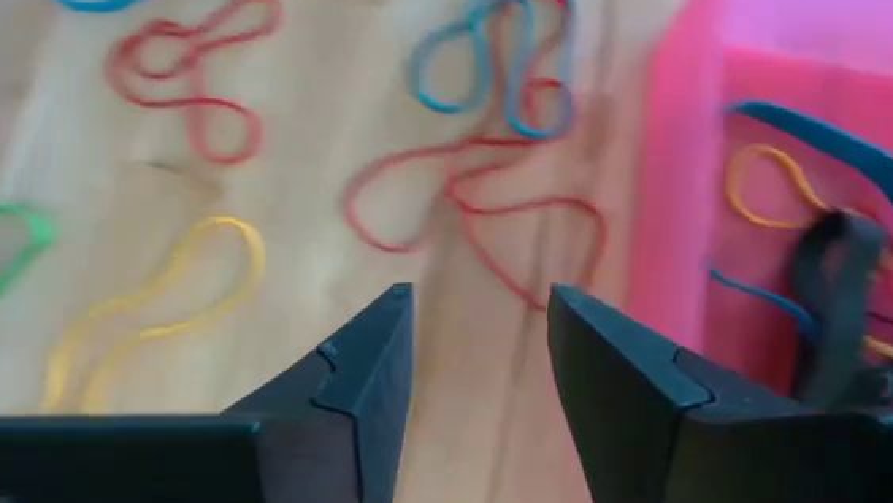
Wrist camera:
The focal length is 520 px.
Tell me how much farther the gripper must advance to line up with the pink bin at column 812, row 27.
16.0 centimetres
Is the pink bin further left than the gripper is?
No
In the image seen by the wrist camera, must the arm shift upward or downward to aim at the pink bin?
Up
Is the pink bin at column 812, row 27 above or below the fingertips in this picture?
Above
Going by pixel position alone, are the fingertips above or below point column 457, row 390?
Above
